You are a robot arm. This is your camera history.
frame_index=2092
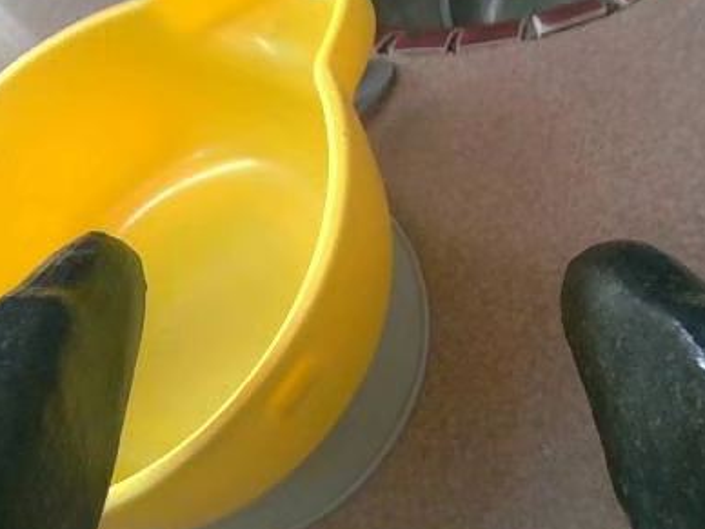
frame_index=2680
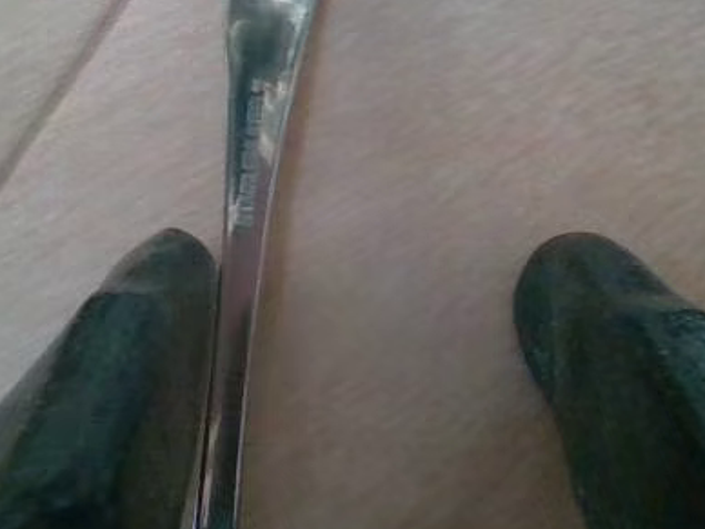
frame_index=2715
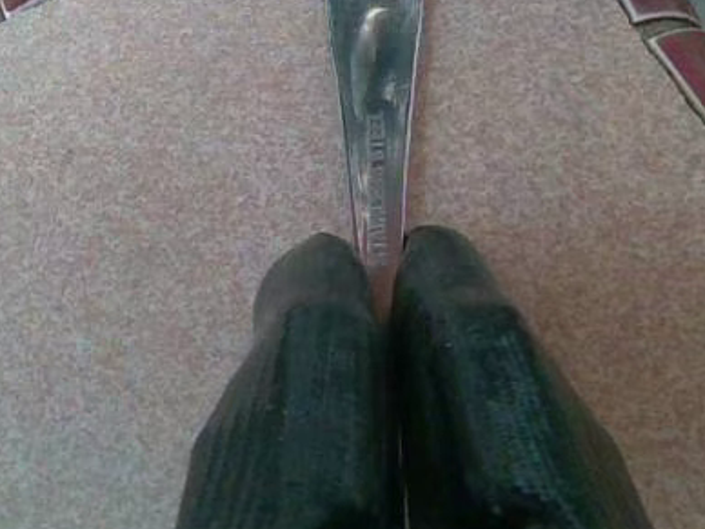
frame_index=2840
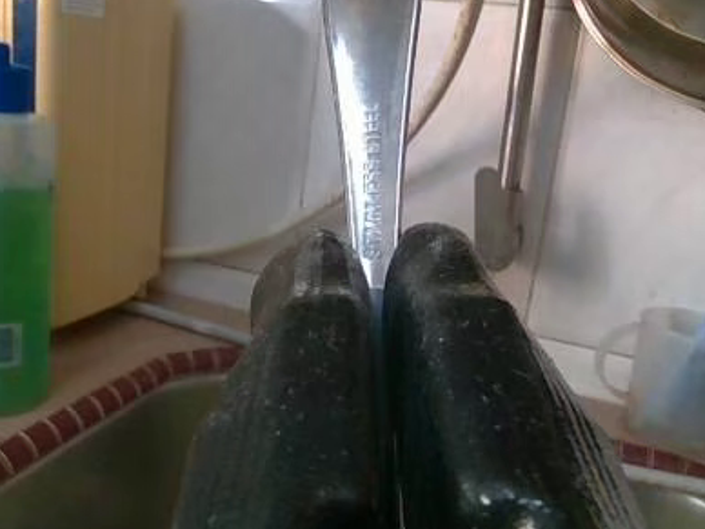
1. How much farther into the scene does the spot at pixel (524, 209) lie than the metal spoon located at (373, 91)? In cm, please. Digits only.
43.2
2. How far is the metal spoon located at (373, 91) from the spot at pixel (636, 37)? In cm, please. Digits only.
40.3
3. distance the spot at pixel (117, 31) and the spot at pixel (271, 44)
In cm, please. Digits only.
13.4
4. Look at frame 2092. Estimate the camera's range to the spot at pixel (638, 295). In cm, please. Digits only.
8.2
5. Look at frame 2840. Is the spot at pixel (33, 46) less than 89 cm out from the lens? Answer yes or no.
yes
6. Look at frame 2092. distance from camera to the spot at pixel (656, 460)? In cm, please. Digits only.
7.8
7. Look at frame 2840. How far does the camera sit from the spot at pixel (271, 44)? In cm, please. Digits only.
58.8
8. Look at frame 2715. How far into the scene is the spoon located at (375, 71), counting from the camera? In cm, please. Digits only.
11.9
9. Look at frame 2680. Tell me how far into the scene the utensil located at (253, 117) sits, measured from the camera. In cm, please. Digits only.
12.0
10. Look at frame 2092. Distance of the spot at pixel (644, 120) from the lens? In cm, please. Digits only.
17.6
